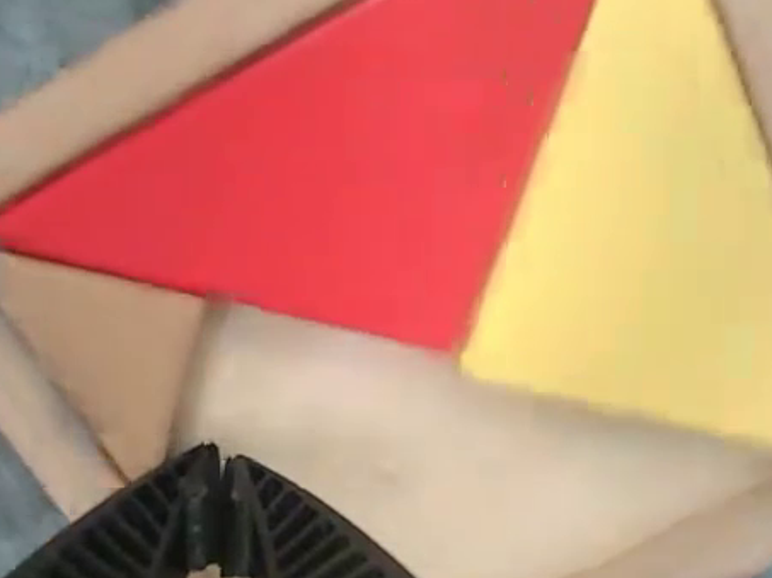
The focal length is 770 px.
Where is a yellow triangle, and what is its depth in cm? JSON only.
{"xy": [636, 268], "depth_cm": 12.3}
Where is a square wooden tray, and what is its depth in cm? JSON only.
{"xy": [7, 353], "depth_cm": 11.8}
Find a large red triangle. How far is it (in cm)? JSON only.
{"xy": [346, 166], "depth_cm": 11.3}
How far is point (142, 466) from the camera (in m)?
0.13
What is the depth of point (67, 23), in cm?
10.5
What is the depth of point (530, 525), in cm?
13.5
